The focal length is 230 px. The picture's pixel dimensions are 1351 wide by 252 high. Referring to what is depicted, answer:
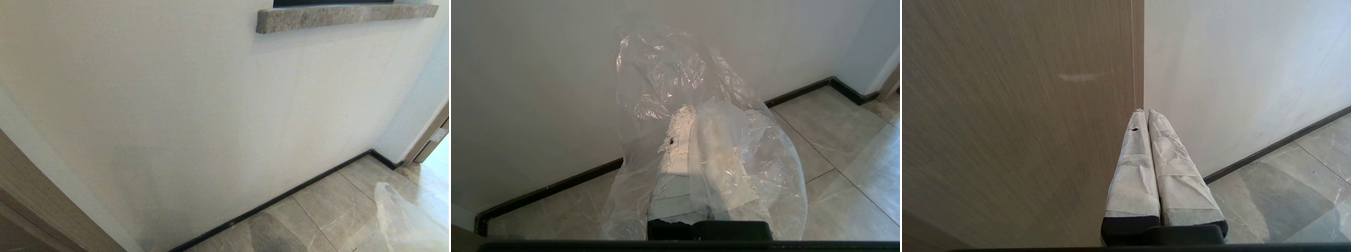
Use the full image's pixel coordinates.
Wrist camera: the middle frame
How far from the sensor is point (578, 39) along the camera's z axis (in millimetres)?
534

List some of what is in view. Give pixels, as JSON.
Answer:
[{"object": "trash bag", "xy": [661, 81]}]

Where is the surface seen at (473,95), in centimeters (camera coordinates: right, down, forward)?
(-46.8, -7.3, 52.3)

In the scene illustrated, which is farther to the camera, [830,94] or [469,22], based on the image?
[830,94]

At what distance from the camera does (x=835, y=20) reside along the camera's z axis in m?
0.854

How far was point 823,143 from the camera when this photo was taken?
2.986ft

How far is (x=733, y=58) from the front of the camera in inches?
30.63

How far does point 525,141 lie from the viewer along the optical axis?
2.165 feet

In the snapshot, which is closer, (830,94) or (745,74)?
(745,74)

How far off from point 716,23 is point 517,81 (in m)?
0.546

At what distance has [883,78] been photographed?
3.210 feet

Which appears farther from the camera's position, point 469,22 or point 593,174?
point 593,174

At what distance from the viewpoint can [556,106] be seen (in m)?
0.627

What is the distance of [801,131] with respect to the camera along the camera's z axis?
959 mm

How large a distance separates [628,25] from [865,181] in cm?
93.0

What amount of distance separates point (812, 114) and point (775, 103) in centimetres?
16.6

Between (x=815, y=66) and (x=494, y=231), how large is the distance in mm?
1410

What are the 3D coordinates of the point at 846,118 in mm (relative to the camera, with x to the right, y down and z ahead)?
(749, -39, 994)
